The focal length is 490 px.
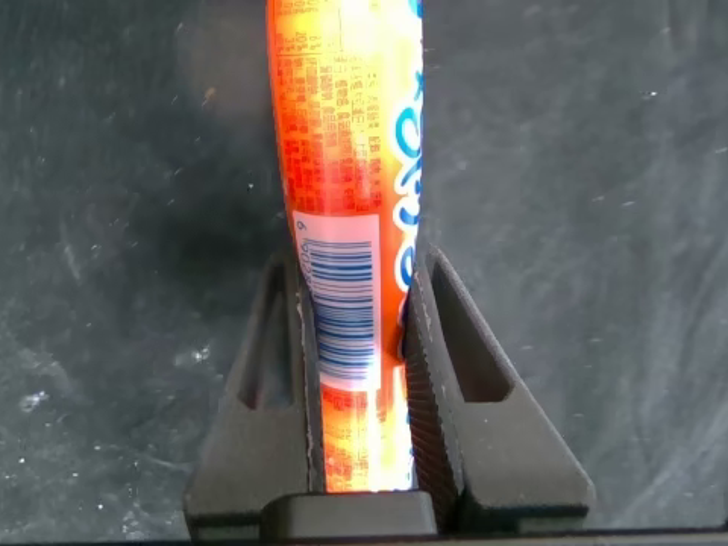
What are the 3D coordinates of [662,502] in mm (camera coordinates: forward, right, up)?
(334, 189, -147)

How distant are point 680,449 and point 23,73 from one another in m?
0.397

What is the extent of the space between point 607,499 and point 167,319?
0.900 ft

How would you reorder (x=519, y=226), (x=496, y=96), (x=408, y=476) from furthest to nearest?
(x=519, y=226) > (x=496, y=96) > (x=408, y=476)

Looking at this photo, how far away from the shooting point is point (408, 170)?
88mm

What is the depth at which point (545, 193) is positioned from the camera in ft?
0.654

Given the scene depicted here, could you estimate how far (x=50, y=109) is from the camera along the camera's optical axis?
0.091m

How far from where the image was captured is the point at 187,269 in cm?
11.4

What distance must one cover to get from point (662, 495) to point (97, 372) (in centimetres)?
35.7

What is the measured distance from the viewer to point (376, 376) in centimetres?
10.3

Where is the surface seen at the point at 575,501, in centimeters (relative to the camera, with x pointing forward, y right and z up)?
(6.9, 2.8, -3.1)

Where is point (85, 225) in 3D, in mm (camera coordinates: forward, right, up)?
(98, -59, 10)

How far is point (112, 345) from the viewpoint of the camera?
106 mm

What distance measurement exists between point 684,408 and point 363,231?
1.070ft

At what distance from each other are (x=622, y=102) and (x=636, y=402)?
0.533ft

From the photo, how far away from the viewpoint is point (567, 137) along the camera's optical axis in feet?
0.661

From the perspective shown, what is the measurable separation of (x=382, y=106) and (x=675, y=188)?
0.240 m

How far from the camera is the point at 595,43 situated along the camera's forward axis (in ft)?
0.660

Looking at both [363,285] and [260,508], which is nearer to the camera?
[260,508]

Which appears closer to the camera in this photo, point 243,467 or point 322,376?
point 243,467

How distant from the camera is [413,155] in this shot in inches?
3.48

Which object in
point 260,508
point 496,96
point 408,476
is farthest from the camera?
point 496,96

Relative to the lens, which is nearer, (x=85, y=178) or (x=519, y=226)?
(x=85, y=178)
